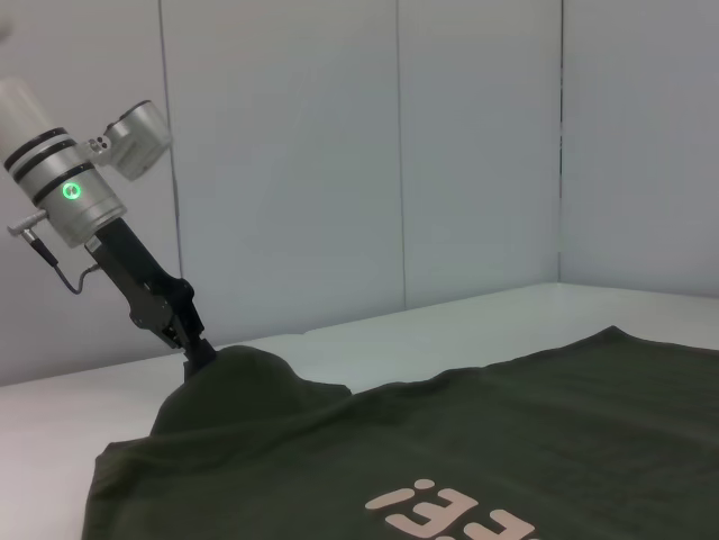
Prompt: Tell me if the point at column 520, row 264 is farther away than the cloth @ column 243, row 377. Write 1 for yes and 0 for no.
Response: 1

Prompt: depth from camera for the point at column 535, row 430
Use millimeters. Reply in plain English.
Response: The range from the camera to the point at column 535, row 430 is 552 mm.

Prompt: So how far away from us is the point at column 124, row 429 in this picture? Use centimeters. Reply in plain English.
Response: From the lens, the point at column 124, row 429 is about 61.1 cm away.

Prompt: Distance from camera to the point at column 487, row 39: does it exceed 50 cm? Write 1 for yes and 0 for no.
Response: 1

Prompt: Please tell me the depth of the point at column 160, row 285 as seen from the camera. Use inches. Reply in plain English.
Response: The z-distance from the camera to the point at column 160, row 285 is 24.4 in.

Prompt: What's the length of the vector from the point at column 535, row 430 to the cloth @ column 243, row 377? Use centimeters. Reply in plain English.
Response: The distance of the point at column 535, row 430 from the cloth @ column 243, row 377 is about 24.8 cm.

